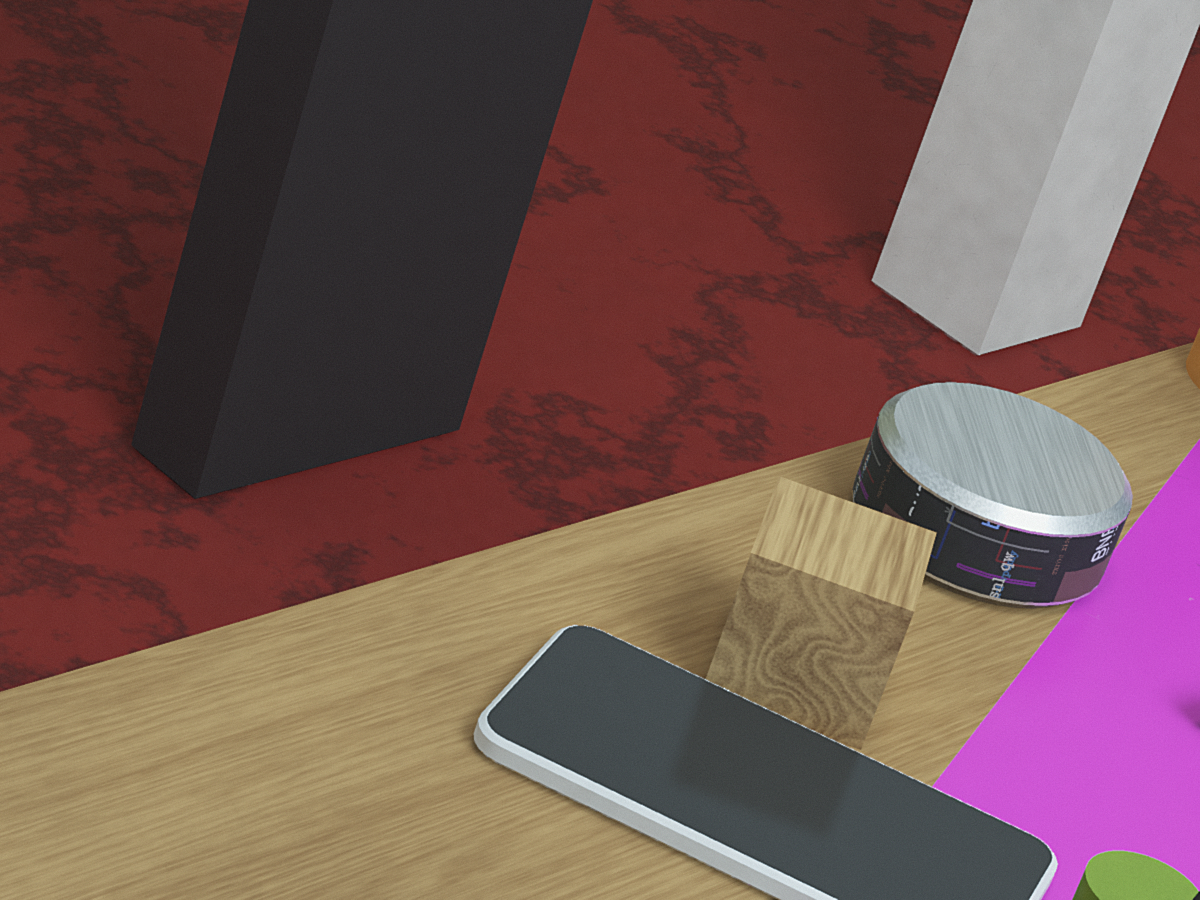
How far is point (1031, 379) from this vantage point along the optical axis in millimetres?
3004

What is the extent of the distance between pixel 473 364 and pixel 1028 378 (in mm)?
533

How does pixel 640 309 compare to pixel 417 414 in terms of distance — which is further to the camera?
pixel 640 309

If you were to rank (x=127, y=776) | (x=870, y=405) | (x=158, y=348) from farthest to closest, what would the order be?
(x=870, y=405) > (x=158, y=348) > (x=127, y=776)

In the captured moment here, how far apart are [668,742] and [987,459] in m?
0.191

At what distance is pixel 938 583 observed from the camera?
125.4 cm

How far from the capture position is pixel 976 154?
297.1 centimetres

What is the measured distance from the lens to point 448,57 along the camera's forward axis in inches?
96.74

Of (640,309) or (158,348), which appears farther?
(640,309)

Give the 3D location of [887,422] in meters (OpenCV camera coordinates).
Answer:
(0.091, -0.009, 1.268)

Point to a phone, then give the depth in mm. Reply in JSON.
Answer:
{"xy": [744, 783], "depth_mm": 1115}

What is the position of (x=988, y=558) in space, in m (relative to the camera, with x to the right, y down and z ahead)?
(0.120, 0.034, 1.244)

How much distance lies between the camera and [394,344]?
8.466 feet

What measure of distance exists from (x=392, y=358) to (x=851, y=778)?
1477 mm

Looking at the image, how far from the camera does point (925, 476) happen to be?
124.6 cm

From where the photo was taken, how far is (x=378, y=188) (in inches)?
97.58

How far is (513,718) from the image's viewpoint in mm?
1110

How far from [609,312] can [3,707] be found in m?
1.857
